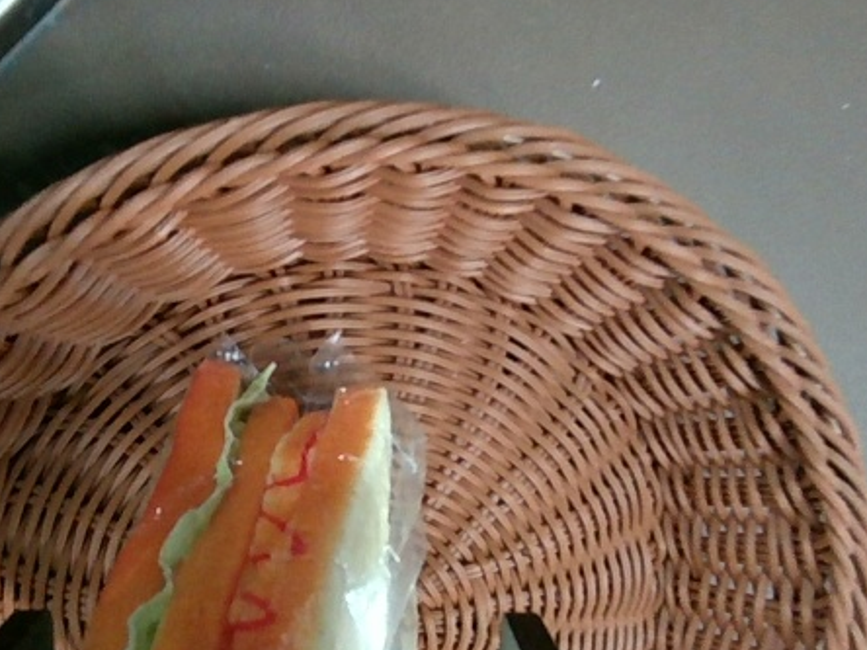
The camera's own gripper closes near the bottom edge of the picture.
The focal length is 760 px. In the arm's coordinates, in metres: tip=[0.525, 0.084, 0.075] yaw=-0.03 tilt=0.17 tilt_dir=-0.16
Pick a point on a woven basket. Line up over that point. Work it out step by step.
Woven basket: at (649, 481)
Going straight down, the gripper lands at: (283, 627)
Offset right in the picture ~ 0.127 m
Offset up in the picture ~ 0.003 m
Picture right, in the arm's axes = (cos(yaw), sin(yaw)) = (cos(-0.03), sin(-0.03)) = (1.000, -0.030)
Picture up, in the arm's axes = (-sin(yaw), cos(yaw)) = (0.030, 1.000)
Move = offset right * picture right + offset up * picture up = 0.127 * (1.000, -0.030) + 0.003 * (0.030, 1.000) = (0.127, -0.001) m
Target = tip + move = (0.525, 0.084) + (0.127, -0.001) = (0.652, 0.083) m
Distance to move = sqrt(0.127**2 + (-0.001)**2) = 0.127 m
Lined up already (within 0.02 m)? 0.127 >= 0.02, so no
